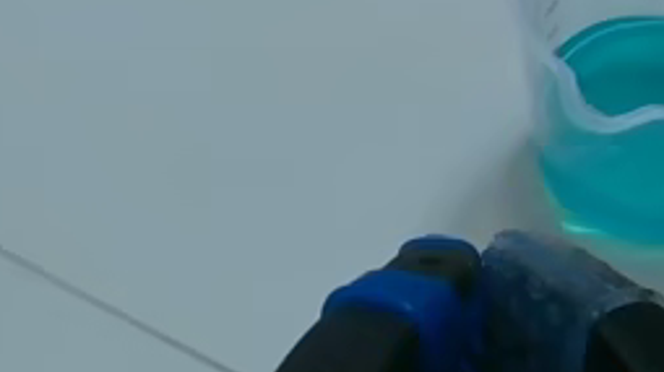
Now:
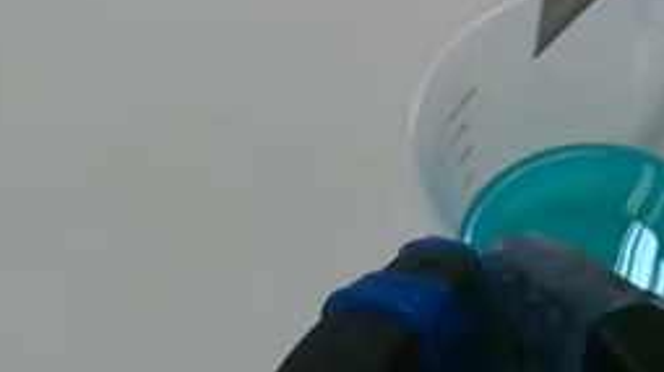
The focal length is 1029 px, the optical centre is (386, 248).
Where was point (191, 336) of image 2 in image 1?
[292, 162]
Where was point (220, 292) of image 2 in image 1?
[319, 127]
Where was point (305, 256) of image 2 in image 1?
[397, 102]
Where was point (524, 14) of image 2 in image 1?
out of view
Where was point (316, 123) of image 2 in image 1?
out of view
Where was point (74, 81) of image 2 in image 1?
out of view
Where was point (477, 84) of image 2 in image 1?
out of view
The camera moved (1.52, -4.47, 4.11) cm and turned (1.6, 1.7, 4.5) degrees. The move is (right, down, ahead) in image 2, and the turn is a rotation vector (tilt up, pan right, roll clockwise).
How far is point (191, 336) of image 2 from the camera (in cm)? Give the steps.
In image 1: (292, 162)
Lens distortion: small
With the camera's turn undone = (292, 162) rotated by (-1.6, -1.7, -4.5) degrees = (256, 199)
Shift in y = 199 - 336 = -137 px
Pixels from centre = 199 - 248 = -49 px
Depth = (focal length × move down - pixels from centre × move ahead) / shift = (1029 × (-4.47) - (-49) × 4.11) / (-137) = (-4599.63 - (-201.39)) / (-137) = -4398.24 / (-137) = 32.1 cm
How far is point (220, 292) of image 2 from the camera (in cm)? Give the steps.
In image 1: (319, 127)
Lens distortion: small
With the camera's turn undone = (319, 127) rotated by (-1.6, -1.7, -4.5) degrees = (280, 163)
Shift in y = 163 - 292 = -129 px
Pixels from centre = 163 - 248 = -85 px
Depth = (focal length × move down - pixels from centre × move ahead) / shift = (1029 × (-4.47) - (-85) × 4.11) / (-129) = (-4599.63 - (-349.35)) / (-129) = -4250.28 / (-129) = 32.9 cm
